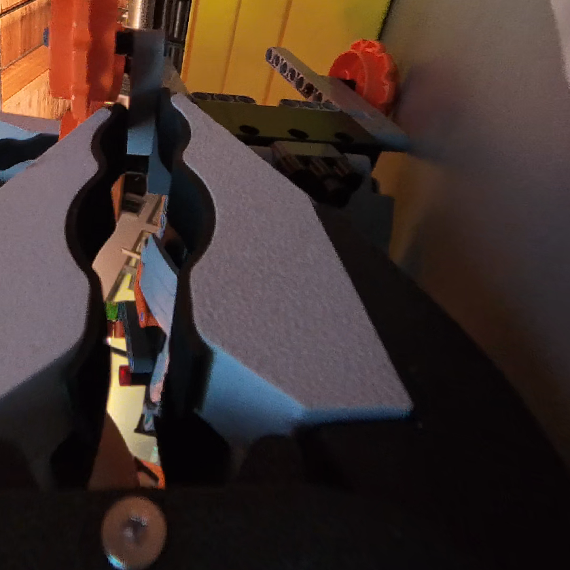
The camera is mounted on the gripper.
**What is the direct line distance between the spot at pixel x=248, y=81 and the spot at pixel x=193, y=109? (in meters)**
That's roughly 0.204 m.

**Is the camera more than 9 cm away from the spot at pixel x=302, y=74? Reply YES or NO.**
YES

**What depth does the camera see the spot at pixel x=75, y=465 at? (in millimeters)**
Estimated at 204 mm.

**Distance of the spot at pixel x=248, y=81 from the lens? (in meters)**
It's roughly 0.304 m from the lens.

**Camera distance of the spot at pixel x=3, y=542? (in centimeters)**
Somewhere near 5.2 cm.

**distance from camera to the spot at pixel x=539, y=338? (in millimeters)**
I'd estimate 97 mm.

